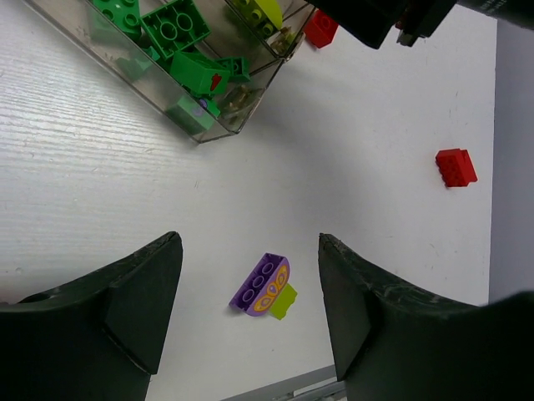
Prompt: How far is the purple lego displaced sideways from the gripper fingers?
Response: 0.006 metres right

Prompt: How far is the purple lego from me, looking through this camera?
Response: approx. 0.303 metres

